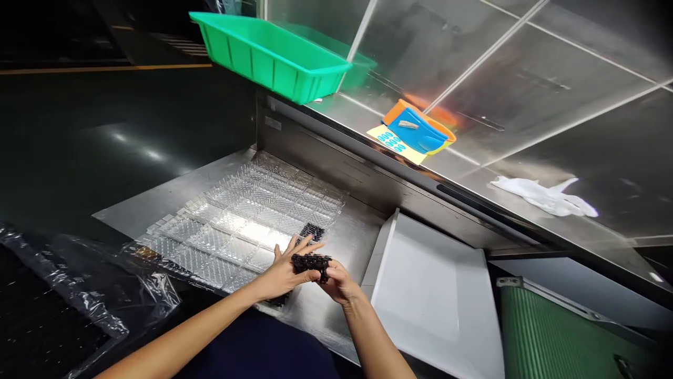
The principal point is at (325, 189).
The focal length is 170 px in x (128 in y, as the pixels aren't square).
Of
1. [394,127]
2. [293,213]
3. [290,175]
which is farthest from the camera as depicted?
[290,175]

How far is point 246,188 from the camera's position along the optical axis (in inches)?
24.49

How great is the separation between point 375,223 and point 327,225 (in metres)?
0.228

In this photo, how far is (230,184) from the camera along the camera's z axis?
0.611 m

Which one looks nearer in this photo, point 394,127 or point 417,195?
point 394,127

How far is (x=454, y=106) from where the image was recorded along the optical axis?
0.351m

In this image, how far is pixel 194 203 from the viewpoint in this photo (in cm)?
53.2

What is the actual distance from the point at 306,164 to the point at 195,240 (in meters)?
0.515

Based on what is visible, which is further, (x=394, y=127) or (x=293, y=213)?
(x=293, y=213)

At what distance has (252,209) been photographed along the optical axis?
0.578 m

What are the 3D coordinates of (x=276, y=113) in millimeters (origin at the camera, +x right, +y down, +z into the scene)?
(-174, -363, 594)

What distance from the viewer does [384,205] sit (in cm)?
76.6

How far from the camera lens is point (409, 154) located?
33.6 centimetres

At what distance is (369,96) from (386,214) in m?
0.604

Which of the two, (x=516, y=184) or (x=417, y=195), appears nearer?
(x=516, y=184)

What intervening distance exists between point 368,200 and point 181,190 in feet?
2.321

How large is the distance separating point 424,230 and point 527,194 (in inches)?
14.13

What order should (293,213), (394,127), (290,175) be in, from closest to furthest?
(394,127) → (293,213) → (290,175)

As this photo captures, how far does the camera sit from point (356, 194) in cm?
73.4

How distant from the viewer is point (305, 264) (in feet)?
0.915

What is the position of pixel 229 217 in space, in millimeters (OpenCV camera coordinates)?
(-317, 120, 551)

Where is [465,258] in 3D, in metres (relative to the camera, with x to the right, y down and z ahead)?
(0.578, 0.376, 0.684)

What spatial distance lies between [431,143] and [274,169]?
0.571 meters
